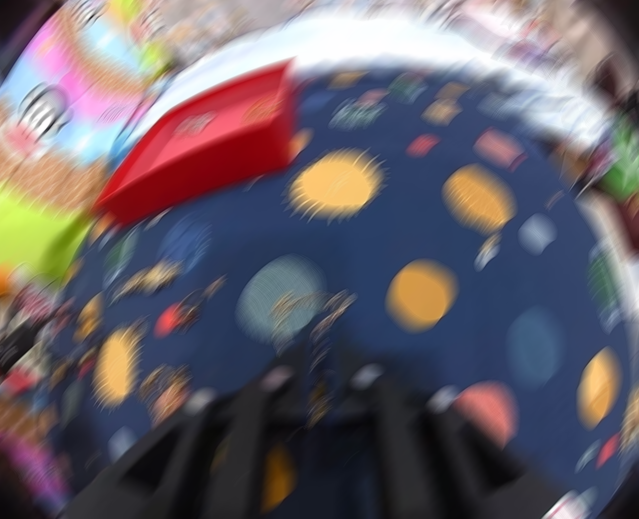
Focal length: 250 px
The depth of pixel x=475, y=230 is 135 mm.
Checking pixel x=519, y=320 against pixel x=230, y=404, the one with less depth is pixel x=230, y=404.
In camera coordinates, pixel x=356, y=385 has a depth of 76 mm.
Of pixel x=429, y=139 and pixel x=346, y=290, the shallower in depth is pixel x=346, y=290.
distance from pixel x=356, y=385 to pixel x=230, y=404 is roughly 42 mm
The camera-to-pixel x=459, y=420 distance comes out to 54 mm.
